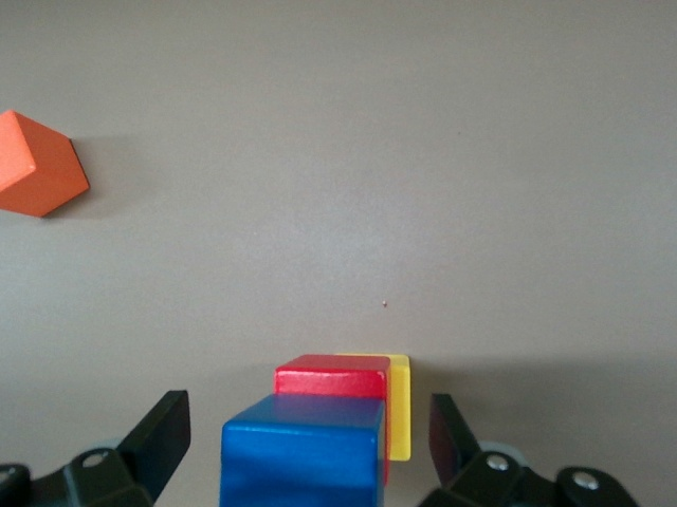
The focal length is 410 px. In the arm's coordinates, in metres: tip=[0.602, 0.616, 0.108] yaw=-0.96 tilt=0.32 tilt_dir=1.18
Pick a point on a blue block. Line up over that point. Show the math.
Blue block: at (297, 449)
Where the gripper would land: (314, 403)
Error right in the picture ≈ 0.005 m (as if seen from straight overhead; perspective puts the point's pixel left of the landing spot)
Error up in the picture ≈ -0.005 m
Picture right, in the arm's axes = (cos(yaw), sin(yaw)) = (cos(-0.96), sin(-0.96)) = (0.574, -0.819)
Picture up, in the arm's axes = (-sin(yaw), cos(yaw)) = (0.819, 0.574)
Move = error right × picture right + error up × picture up = 0.005 × (0.574, -0.819) + (-0.005) × (0.819, 0.574) = (-0.001, -0.007) m
New position = tip + move = (0.602, 0.616) + (-0.001, -0.007) = (0.601, 0.609) m
Length of the move = √((-0.001)² + (-0.007)²) = 0.007 m
Lined up before moving (within 0.02 m)? 0.007 < 0.02, so yes
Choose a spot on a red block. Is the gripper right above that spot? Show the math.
Red block: at (313, 374)
Where the gripper would land: (314, 403)
Error right in the picture ≈ -0.003 m
Error up in the picture ≈ 0.010 m
Picture right, in the arm's axes = (cos(yaw), sin(yaw)) = (cos(-0.96), sin(-0.96)) = (0.574, -0.819)
Picture up, in the arm's axes = (-sin(yaw), cos(yaw)) = (0.819, 0.574)
Move = error right × picture right + error up × picture up = -0.003 × (0.574, -0.819) + 0.010 × (0.819, 0.574) = (0.006, 0.008) m
New position = tip + move = (0.602, 0.616) + (0.006, 0.008) = (0.608, 0.624) m
Length of the move = √(0.006² + 0.008²) = 0.010 m
Lined up (within 0.02 m)? 0.010 < 0.02, so yes
